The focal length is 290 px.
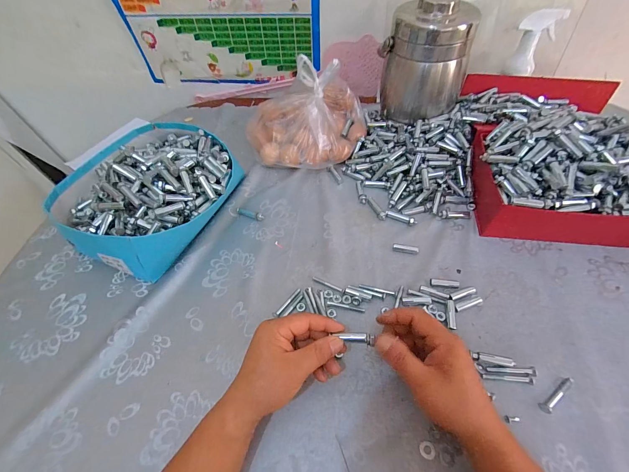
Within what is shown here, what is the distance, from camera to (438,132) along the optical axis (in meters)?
0.562

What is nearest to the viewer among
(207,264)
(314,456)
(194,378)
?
(314,456)

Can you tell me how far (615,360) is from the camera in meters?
0.359

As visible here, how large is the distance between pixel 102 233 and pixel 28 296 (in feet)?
0.584

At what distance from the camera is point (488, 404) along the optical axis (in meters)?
0.270

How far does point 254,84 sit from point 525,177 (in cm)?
67.1

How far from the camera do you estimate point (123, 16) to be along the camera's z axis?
66.7cm

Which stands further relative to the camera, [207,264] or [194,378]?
[207,264]

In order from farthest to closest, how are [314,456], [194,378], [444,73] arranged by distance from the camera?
1. [444,73]
2. [194,378]
3. [314,456]

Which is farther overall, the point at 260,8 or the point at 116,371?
the point at 260,8

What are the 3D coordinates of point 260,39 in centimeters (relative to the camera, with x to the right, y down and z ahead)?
(-12.8, -46.7, 68.4)

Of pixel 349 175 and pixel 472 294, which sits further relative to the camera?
pixel 349 175

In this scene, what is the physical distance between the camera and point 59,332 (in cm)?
42.0

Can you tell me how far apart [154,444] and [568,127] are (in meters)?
0.727

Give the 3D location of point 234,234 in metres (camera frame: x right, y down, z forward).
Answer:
(-0.143, -0.003, 0.512)

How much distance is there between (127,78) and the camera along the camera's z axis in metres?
0.812

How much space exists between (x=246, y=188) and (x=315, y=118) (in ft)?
0.623

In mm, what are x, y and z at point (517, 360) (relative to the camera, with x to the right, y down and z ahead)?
(258, 159, 365)

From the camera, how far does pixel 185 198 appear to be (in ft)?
1.485

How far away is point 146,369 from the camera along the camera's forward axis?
38.4 centimetres

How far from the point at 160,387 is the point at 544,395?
47.3cm

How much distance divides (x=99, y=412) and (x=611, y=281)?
71.8 centimetres

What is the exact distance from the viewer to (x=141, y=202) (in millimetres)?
435
